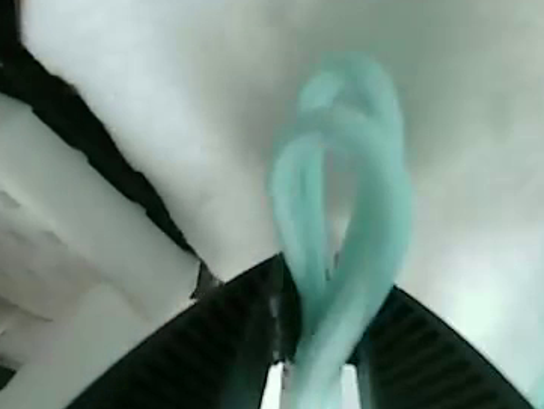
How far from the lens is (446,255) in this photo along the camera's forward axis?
0.441 ft

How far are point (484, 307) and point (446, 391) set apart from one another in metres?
0.043

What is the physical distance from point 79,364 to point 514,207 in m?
0.091

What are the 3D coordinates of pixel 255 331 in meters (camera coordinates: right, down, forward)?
(-0.003, 0.022, 0.119)

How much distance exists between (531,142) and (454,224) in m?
0.024

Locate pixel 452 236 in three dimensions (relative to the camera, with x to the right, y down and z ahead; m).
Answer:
(0.036, 0.006, 0.132)

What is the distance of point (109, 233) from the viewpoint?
14.5 centimetres

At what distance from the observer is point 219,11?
118 millimetres

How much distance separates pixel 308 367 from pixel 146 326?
4.2cm

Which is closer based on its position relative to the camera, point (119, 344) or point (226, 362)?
point (226, 362)

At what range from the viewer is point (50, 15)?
0.131m

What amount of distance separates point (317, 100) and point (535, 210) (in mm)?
45

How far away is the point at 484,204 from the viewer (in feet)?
0.408

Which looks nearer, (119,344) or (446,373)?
(446,373)

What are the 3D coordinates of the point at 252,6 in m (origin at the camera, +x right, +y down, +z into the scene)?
(-0.003, -0.033, 0.115)

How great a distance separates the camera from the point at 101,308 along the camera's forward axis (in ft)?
0.483

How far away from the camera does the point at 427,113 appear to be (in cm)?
11.8

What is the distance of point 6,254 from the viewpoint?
154 millimetres

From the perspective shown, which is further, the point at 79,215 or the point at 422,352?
the point at 79,215

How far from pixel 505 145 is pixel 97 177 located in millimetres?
83

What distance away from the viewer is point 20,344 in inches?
6.54
